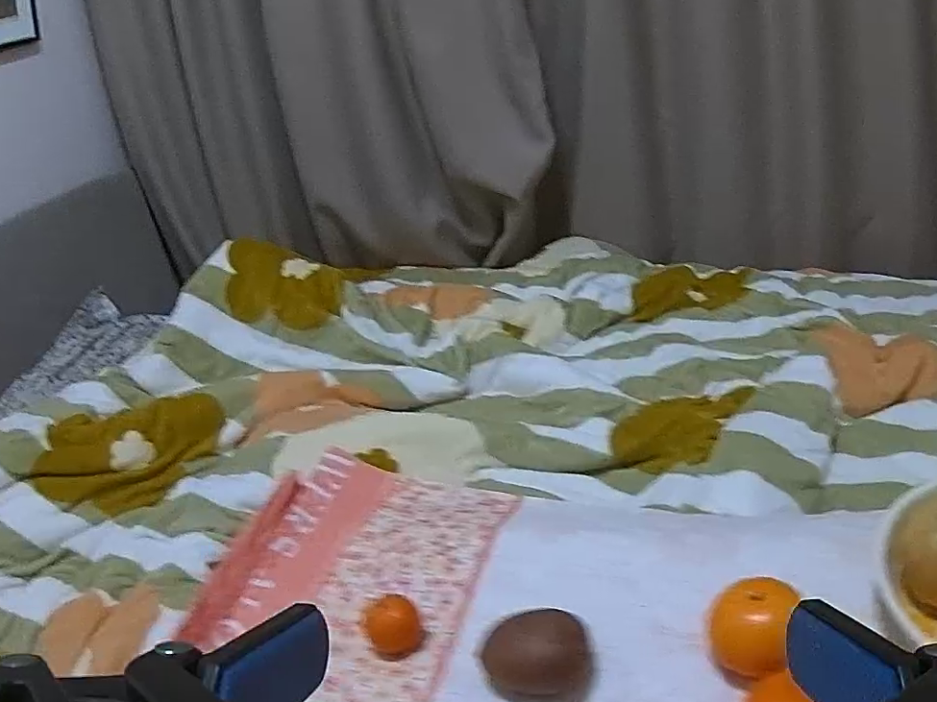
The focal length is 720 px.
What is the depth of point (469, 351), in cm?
111.0
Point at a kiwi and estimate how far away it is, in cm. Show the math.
Pixel: (537, 656)
Edges: (478, 667), (593, 655)
Size in pixels = √((593 - 478)² + (667 - 655)²) = 116 px
Actual size ≈ 6.4 cm
Depth = focal length · actual size / size in pixels = 720 · 6.4 / 116 = 39.7 cm
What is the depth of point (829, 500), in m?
0.794
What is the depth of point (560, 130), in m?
1.395
